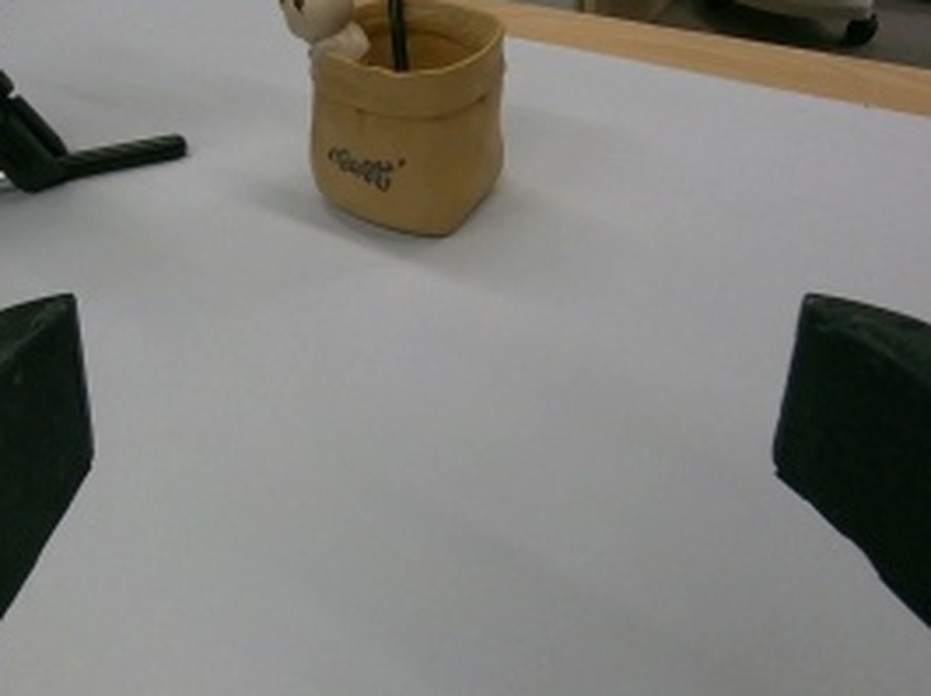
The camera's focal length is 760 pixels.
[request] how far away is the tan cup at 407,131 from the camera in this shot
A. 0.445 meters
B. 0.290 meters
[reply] B
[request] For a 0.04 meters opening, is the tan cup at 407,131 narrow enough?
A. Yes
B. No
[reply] B
